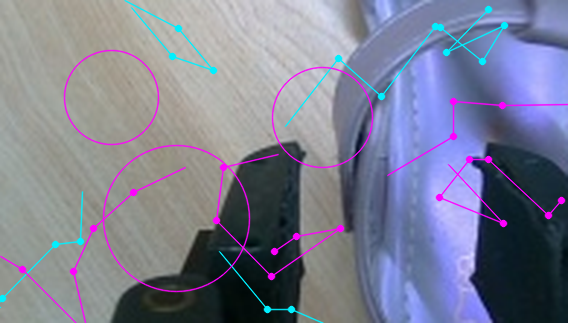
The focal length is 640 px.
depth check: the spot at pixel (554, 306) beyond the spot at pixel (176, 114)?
nope
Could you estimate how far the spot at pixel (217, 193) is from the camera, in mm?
165
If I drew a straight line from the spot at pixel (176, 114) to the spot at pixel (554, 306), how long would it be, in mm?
116
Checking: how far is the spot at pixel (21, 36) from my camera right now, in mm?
173
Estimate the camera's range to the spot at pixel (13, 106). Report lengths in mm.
172
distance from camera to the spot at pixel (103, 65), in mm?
170
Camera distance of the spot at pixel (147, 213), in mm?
166
